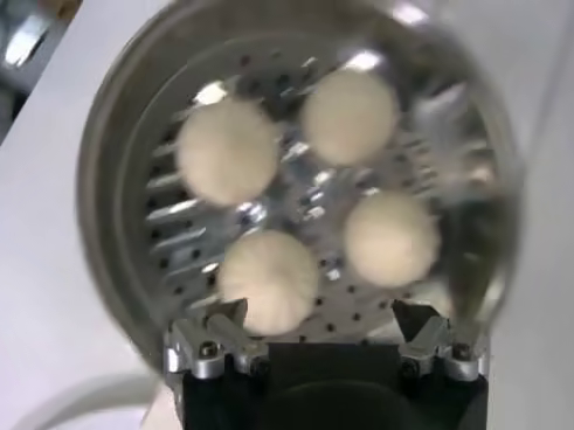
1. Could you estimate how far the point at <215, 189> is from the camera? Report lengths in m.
The point at <215, 189> sits about 0.288 meters away.
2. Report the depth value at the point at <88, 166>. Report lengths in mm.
The point at <88, 166> sits about 227 millimeters away.
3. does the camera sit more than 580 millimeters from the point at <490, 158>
no
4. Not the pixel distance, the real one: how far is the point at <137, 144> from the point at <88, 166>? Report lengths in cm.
Estimated: 6.9 centimeters.
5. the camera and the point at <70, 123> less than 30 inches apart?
yes
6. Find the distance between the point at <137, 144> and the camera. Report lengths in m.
It's roughly 0.292 meters from the lens.
